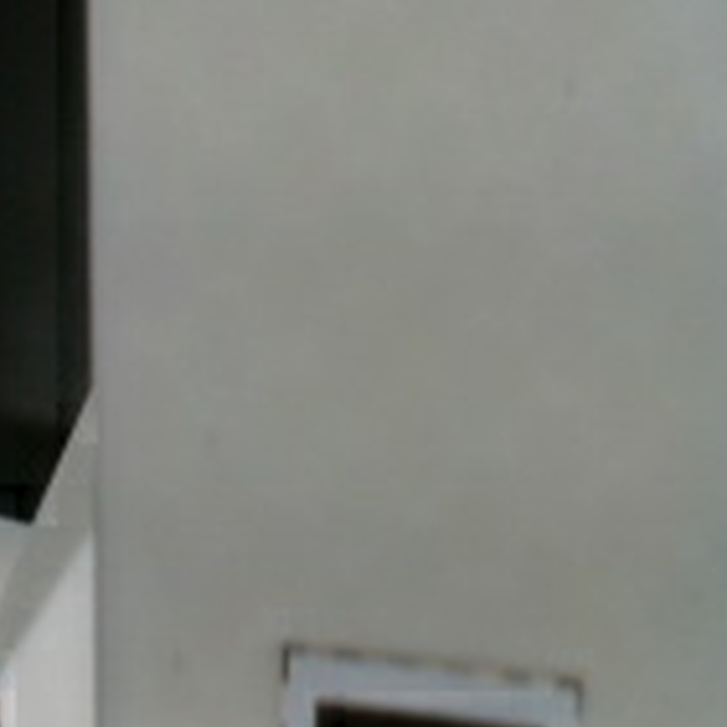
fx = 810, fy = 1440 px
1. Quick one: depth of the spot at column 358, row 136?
0.065 m
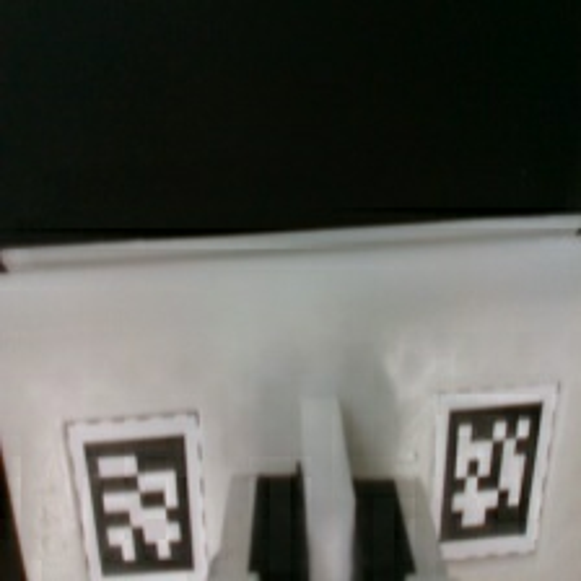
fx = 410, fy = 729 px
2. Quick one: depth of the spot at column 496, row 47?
0.088 m
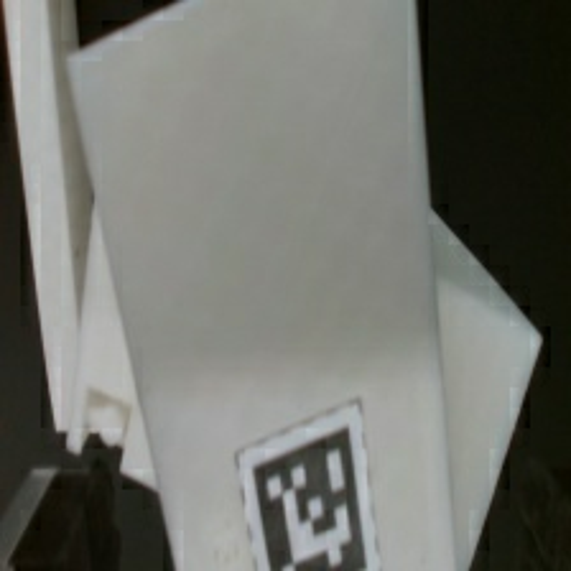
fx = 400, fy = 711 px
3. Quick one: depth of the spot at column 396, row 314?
0.074 m
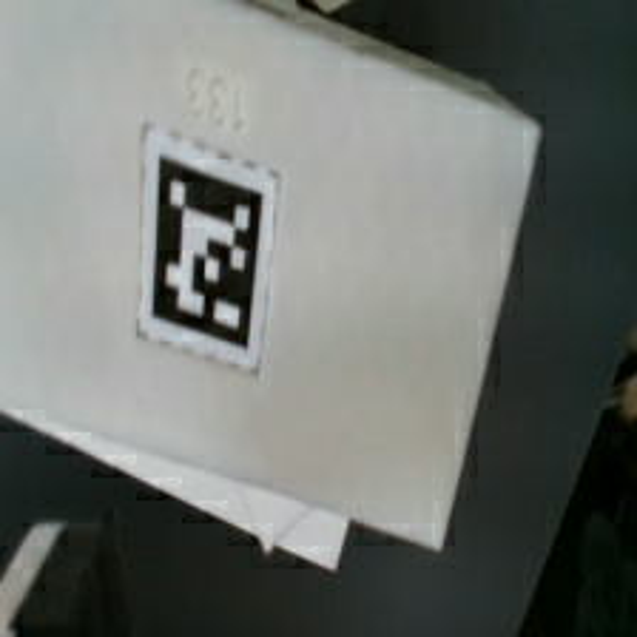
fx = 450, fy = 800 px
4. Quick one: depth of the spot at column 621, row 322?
0.277 m
